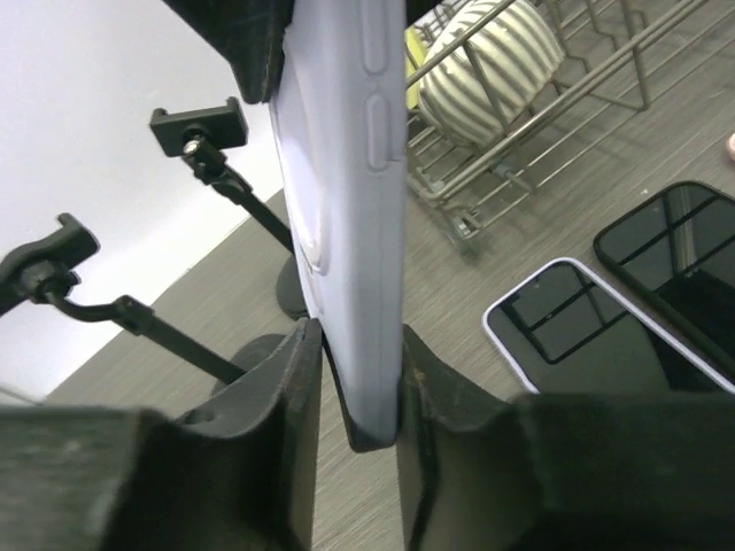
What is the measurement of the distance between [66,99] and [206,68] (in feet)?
0.56

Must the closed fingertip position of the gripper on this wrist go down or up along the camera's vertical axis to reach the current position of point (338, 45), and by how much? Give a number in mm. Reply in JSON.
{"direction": "up", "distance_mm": 49}

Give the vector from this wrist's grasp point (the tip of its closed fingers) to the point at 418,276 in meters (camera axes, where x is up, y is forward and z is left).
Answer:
(0.020, 0.234, -0.046)

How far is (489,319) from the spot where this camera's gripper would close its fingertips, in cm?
17.9

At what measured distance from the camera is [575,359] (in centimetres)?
25.4

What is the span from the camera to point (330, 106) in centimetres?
6.4

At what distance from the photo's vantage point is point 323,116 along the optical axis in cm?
6.7

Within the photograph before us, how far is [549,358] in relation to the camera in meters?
0.26

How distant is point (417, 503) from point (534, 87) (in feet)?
0.94

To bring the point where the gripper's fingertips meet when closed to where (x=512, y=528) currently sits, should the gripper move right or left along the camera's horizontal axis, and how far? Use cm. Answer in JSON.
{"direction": "right", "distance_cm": 1.7}

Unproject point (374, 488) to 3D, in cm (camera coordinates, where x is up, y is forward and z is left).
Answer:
(-13.6, 28.9, -0.4)

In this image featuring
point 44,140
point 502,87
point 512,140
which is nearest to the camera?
point 502,87

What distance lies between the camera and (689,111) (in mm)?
323

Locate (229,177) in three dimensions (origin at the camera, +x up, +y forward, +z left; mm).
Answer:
(80, 359, 111)

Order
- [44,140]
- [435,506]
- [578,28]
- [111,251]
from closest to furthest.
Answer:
[435,506] < [578,28] < [44,140] < [111,251]

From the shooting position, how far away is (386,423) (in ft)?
0.36

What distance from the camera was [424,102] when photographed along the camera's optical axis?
0.33 m

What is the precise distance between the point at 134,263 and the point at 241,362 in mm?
369

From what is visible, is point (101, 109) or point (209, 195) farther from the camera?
point (209, 195)

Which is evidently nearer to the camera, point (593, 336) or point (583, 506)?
point (583, 506)

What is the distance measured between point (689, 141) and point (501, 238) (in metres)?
0.14

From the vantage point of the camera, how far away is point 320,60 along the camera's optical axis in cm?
6.3

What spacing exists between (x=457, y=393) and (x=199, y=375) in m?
0.45

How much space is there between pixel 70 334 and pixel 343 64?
80.2 cm

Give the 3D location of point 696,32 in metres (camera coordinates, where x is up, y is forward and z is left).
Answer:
(0.201, 0.365, -0.268)

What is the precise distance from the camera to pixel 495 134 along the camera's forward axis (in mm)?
313

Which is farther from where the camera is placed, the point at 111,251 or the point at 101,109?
the point at 111,251
